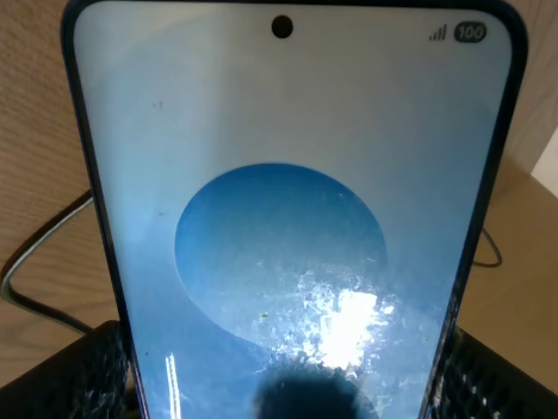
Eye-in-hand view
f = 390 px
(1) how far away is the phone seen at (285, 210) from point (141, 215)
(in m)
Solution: roughly 0.027 meters
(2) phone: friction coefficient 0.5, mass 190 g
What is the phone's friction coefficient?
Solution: 0.5
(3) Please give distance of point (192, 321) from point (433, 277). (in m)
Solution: Roughly 0.050 meters in a straight line.
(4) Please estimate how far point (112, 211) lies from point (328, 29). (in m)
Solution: The distance is about 0.050 meters.
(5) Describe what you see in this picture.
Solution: A smartphone with a lit blue wallpaper is held upright in front of a wood-grain surface, with a bright glare on its smudged screen and a cable behind it.
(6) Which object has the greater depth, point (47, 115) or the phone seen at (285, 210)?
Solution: The more distant is point (47, 115).
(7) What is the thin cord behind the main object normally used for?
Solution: A cord like that usually carries power or data between devices.
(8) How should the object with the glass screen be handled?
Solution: Grip its edges gently
